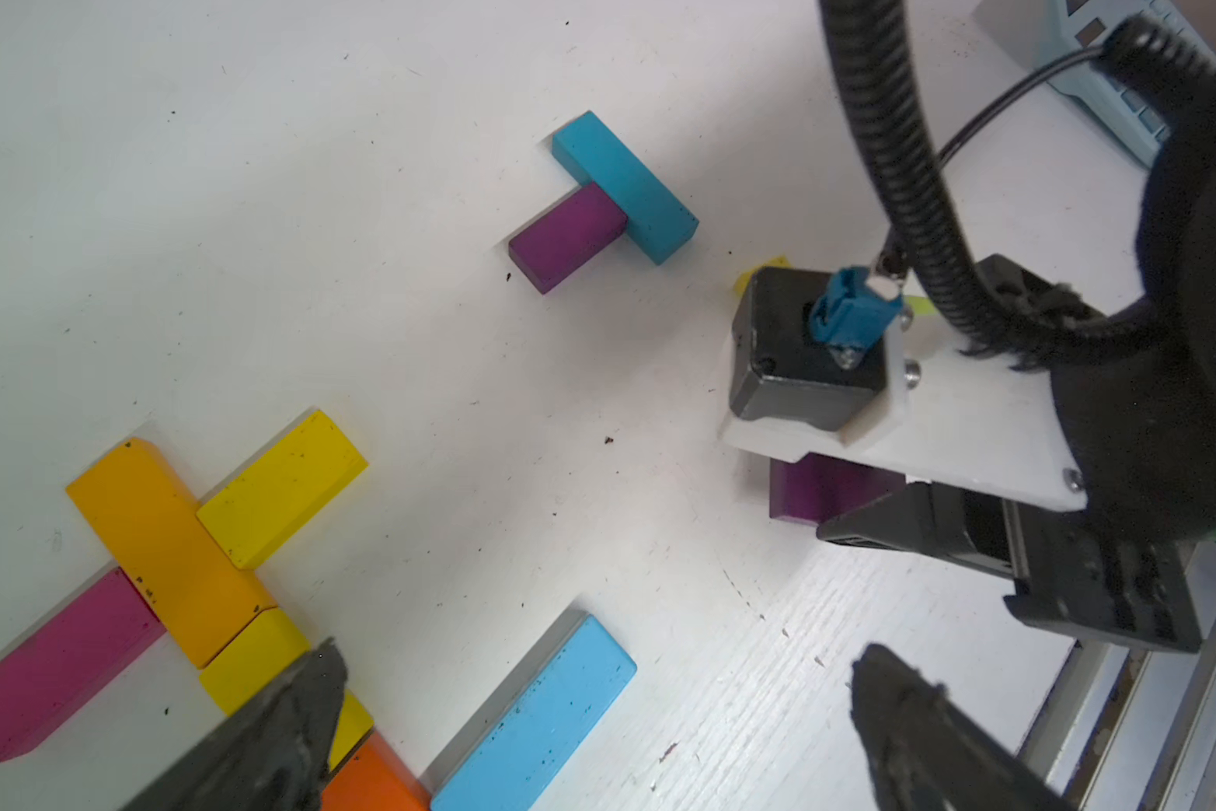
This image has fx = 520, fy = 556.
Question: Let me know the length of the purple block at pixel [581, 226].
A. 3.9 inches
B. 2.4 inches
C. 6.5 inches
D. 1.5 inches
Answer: B

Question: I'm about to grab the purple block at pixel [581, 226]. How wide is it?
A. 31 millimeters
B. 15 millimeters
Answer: A

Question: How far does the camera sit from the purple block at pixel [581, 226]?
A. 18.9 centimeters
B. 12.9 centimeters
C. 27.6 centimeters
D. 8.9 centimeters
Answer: C

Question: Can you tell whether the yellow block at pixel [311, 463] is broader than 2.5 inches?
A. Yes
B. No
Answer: B

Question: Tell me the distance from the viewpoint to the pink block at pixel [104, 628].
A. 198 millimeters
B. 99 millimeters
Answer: A

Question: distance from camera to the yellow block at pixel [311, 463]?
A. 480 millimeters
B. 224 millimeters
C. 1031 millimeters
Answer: B

